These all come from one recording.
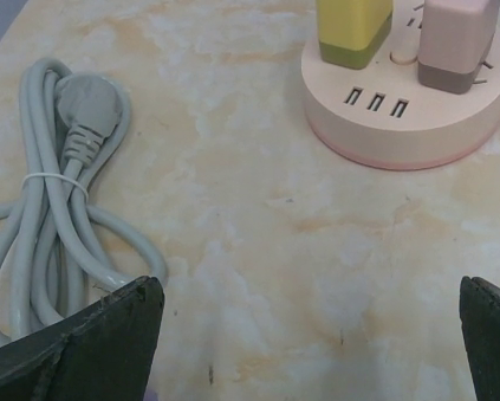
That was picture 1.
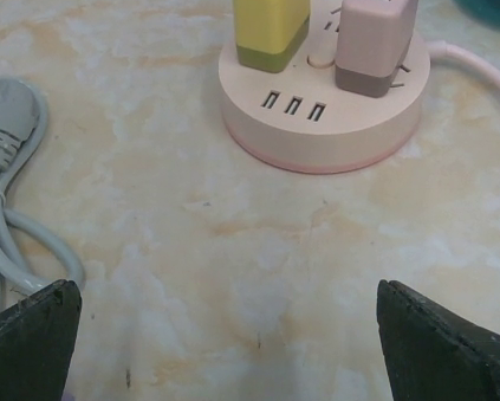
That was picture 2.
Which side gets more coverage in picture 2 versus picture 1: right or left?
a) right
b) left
a)
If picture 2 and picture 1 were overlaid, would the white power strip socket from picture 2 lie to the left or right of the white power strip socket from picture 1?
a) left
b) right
a)
